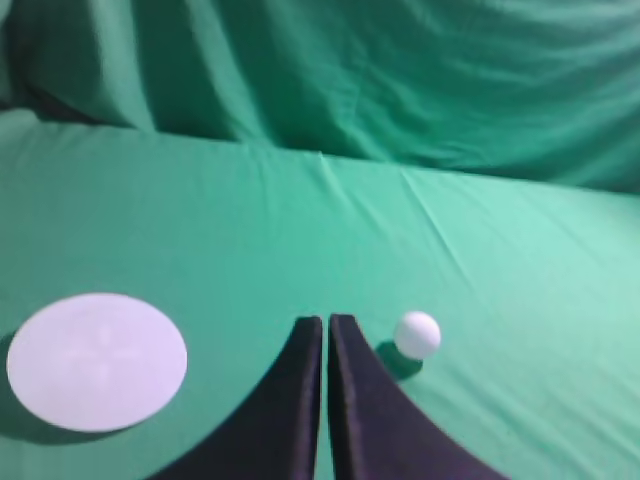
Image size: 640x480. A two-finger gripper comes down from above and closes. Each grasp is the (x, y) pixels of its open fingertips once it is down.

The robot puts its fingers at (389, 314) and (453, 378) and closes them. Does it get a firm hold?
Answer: Yes

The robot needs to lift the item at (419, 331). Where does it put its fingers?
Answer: [[382, 341], [440, 357]]

